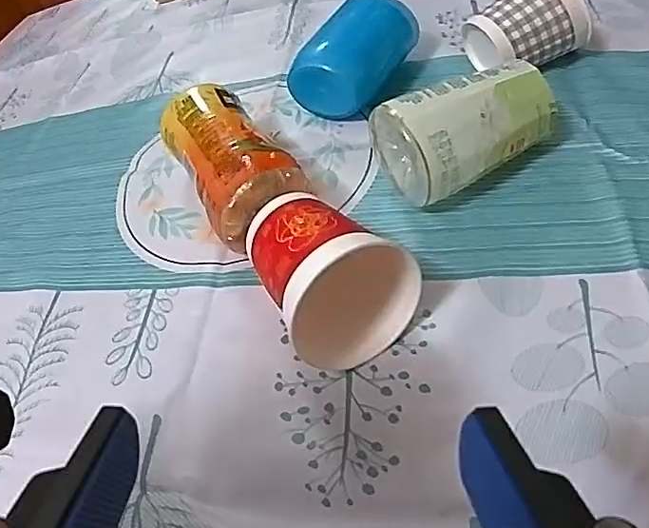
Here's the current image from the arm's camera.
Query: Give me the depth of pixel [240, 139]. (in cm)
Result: 33.8 centimetres.
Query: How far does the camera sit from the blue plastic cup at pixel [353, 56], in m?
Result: 0.397 metres.
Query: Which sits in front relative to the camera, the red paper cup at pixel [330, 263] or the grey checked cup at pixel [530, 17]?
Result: The red paper cup.
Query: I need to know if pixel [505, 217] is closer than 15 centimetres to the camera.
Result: No.
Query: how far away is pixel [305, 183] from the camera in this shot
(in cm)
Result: 32.9 centimetres.
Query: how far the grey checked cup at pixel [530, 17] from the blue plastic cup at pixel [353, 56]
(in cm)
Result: 13.5 centimetres.
